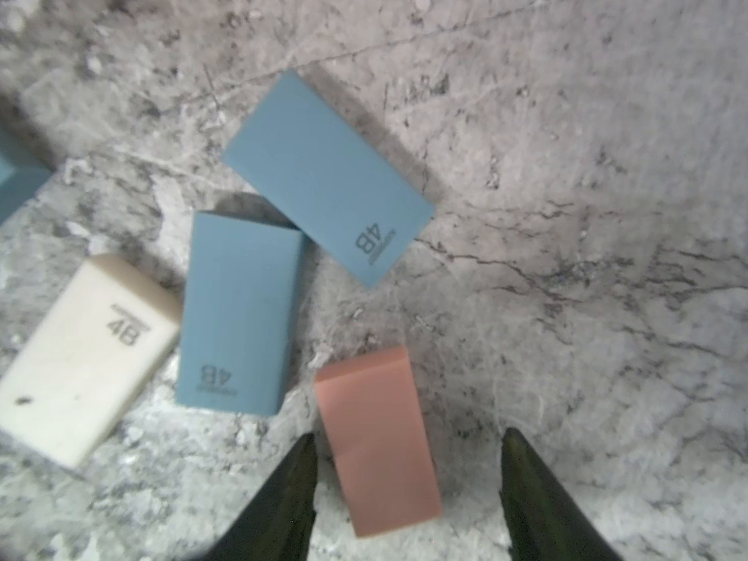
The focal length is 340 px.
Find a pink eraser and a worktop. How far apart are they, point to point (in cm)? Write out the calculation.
Pink eraser: pixel (377, 444), depth ≈ 8.5 cm
Worktop: pixel (675, 227), depth ≈ 9.6 cm
Offset in the image plane ≈ 9.8 cm
Depth offset = 9.6 − 8.5 = 1.1 cm
Total distance = √(offset in the image plane² + depth offset²) = √(9.8² + 1.1²) = 9.9 cm
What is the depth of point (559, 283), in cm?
9.6
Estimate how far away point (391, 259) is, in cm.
8.1
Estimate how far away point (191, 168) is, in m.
0.084
